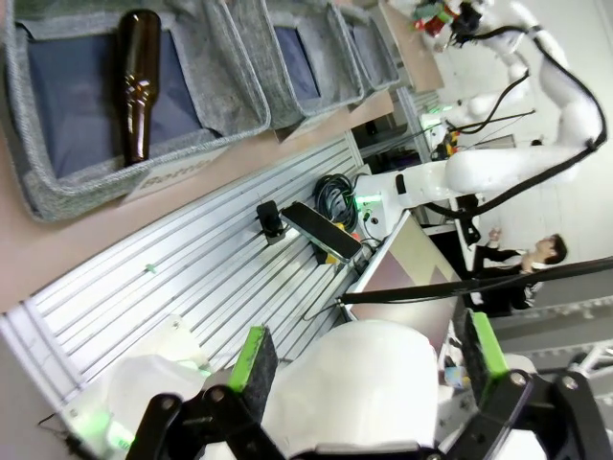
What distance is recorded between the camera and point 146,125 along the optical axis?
30.6cm

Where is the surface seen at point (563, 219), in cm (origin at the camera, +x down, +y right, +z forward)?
(-15.8, 264.6, 289.6)

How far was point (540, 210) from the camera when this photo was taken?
2.998 meters

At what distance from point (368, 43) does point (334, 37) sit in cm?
33.2

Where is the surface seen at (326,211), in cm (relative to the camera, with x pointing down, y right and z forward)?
(-6.0, 4.8, 86.5)

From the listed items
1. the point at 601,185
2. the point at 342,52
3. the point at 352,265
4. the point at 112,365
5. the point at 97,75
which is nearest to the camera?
the point at 97,75

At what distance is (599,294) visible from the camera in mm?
2551

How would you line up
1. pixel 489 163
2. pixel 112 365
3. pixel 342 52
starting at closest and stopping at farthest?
pixel 112 365, pixel 342 52, pixel 489 163

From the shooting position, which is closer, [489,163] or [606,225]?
[489,163]

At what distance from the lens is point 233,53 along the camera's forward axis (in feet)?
1.275

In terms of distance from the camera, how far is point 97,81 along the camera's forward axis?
30.0 centimetres

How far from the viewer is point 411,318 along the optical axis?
95.8cm

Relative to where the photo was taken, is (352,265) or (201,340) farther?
(352,265)

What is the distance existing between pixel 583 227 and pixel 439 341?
304.7 centimetres

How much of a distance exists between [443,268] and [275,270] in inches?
29.87

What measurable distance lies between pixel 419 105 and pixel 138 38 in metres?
1.884

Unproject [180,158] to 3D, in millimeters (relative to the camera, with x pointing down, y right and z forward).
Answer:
(-69, -113, 292)

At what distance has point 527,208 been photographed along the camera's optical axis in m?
3.067

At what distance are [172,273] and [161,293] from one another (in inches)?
1.53

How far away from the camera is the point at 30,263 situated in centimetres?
23.9

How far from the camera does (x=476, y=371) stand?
107 mm

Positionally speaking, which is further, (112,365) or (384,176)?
(384,176)

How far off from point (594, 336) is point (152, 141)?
3430 mm
